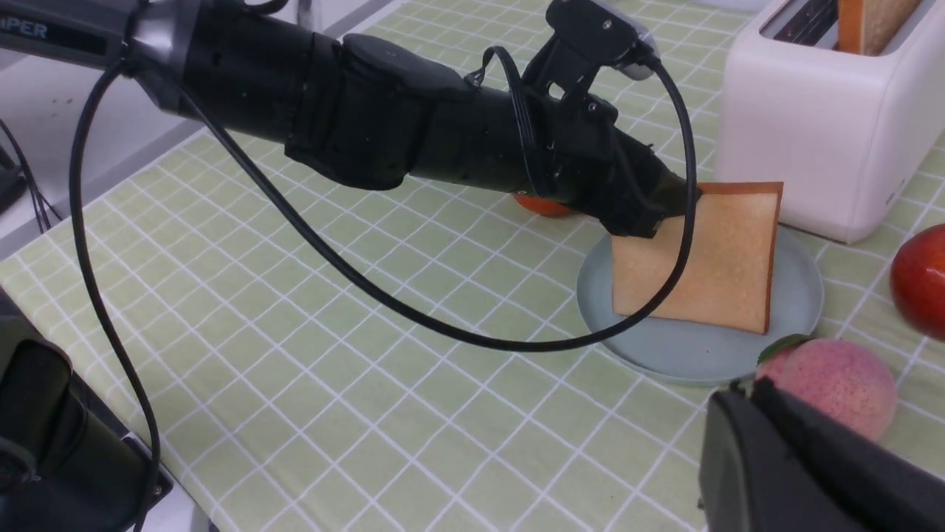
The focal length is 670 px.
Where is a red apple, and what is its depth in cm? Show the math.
Location: (917, 274)
Edge pixels: (917, 234), (917, 329)
Apparent size = 329 − 234 = 95 px
Real size ≈ 6.6 cm
Distance = focal length × real size ÷ apparent size = 670 × 6.6 ÷ 95 = 46.5 cm
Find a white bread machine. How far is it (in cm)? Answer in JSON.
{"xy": [831, 115], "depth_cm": 46.5}
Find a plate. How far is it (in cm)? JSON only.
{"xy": [690, 353], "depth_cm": 51.1}
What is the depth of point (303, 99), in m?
0.330
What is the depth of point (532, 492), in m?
0.465
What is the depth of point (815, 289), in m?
0.514
